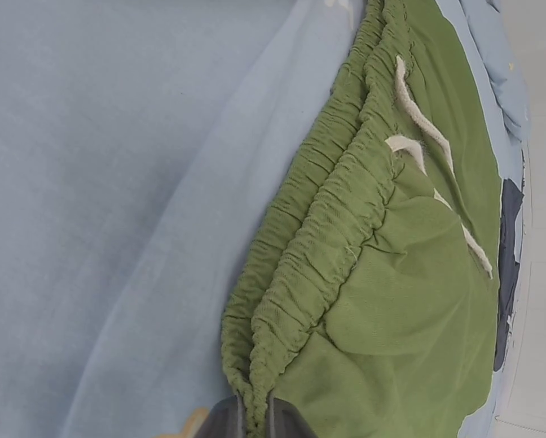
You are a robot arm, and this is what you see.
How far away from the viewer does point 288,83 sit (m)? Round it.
0.13 meters.

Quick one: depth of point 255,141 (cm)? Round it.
12 centimeters.

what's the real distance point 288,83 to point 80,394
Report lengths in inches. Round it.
6 inches.

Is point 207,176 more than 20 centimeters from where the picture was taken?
Nope.

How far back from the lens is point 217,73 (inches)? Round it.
4 inches.

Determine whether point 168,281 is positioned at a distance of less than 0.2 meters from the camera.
Yep.

